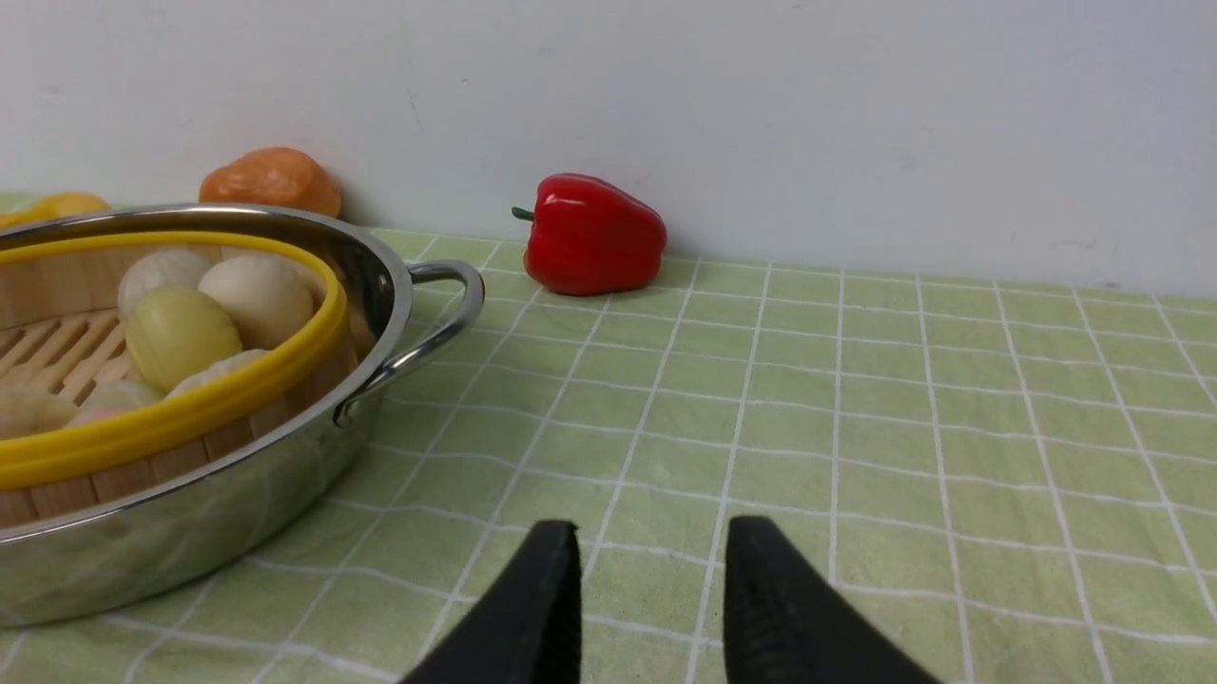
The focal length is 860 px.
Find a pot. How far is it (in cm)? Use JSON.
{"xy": [103, 557], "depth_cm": 30.0}
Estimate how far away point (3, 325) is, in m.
0.45
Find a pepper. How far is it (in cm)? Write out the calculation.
Location: (597, 238)
Endpoints: (528, 241), (663, 222)
Apparent span = sqrt((663 - 528)^2 + (241 - 222)^2) = 136 px
Physical span: about 8.8 cm
Distance = focal length * physical span / apparent span = 860 * 8.8 / 136 = 55.6 cm
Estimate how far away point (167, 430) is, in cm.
30.3
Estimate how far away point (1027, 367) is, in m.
0.48
